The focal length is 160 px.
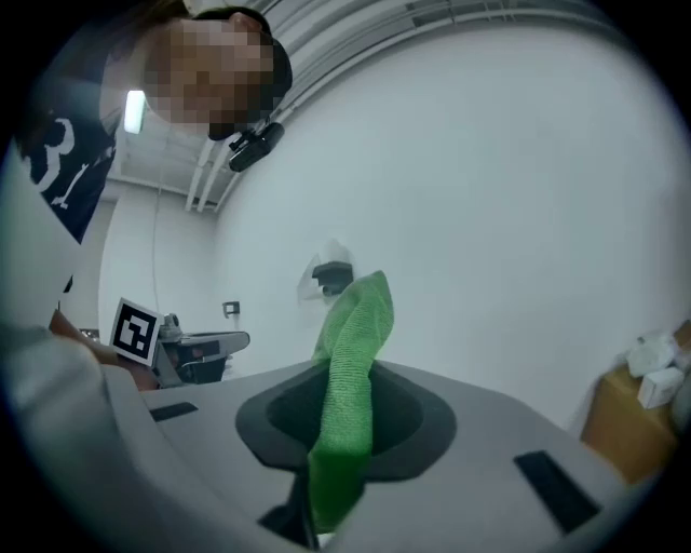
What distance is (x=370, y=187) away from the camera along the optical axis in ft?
1.89

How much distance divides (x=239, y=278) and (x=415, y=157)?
5.156 ft

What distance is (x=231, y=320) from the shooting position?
146.9cm

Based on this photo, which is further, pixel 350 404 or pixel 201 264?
pixel 201 264

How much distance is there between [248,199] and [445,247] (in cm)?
173.7

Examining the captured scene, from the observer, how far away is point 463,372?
1.164 feet

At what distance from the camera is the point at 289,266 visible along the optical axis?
0.86 meters

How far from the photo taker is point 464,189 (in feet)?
1.23

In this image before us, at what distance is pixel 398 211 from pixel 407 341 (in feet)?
1.36

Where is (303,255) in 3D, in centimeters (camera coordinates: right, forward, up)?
(-21.3, 78.9, 10.1)

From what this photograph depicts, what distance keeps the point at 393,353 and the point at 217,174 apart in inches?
111.30

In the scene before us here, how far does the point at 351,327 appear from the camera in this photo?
0.10m

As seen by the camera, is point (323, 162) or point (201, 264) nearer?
point (323, 162)

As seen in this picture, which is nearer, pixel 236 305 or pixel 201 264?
pixel 236 305

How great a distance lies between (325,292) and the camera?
1.852ft

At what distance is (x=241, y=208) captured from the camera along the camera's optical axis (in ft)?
4.95

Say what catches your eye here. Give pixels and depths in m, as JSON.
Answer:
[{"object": "cloth", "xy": [348, 367], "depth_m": 0.093}]

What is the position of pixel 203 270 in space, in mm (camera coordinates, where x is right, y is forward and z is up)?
(-2155, 2001, 80)
